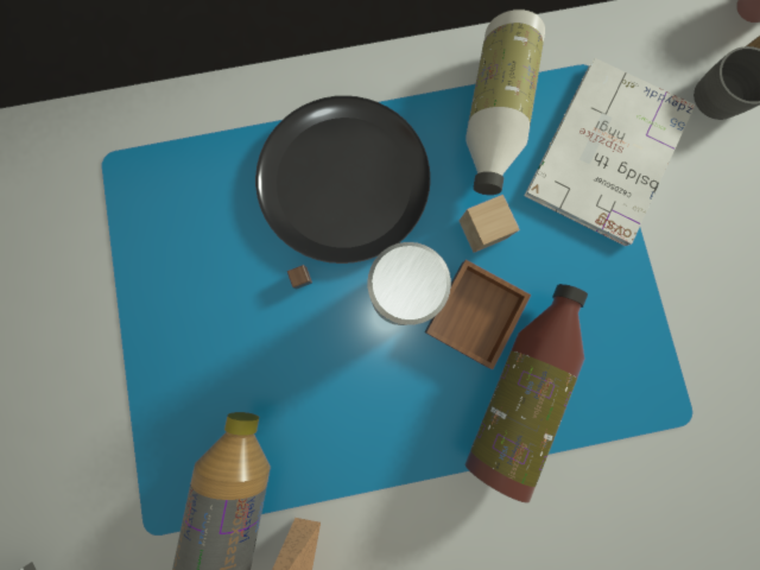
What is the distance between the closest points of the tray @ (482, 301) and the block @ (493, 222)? roughly 1.7 cm
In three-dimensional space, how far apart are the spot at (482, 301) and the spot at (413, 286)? roughly 14.6 cm
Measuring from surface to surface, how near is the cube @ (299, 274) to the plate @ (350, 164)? roughly 1.0 cm
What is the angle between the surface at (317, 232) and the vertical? roughly 90 degrees
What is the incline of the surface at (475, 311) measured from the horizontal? roughly 0 degrees
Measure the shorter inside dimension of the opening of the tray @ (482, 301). roughly 6.8 cm
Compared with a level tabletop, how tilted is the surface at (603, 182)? roughly 0 degrees
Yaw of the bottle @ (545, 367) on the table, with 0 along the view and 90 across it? roughly 25 degrees
